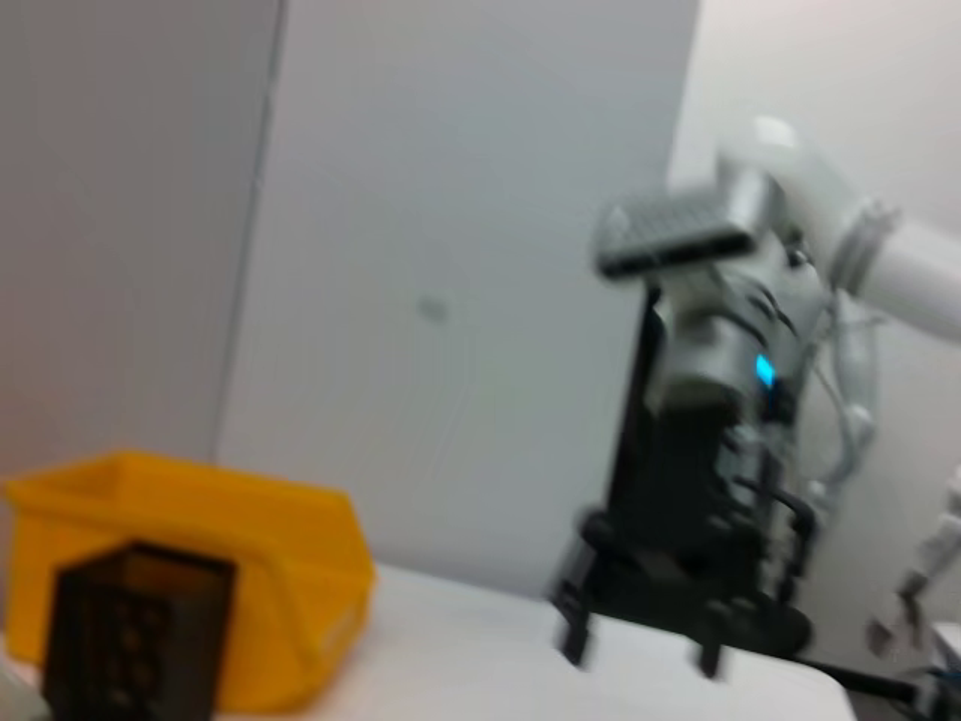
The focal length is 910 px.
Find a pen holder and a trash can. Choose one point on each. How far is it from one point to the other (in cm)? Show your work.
Pen holder: pixel (132, 633), depth: about 46.9 cm
Trash can: pixel (257, 577), depth: about 55.3 cm
Gap across the image: about 4.4 cm
Depth gap = 55.3 - 46.9 = 8.4 cm
Total distance = sqrt(gap across the image^2 + depth gap^2) = sqrt(4.4^2 + 8.4^2) = 9.5 cm
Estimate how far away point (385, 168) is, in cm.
89.4
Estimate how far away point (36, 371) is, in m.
0.668
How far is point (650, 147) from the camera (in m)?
0.864
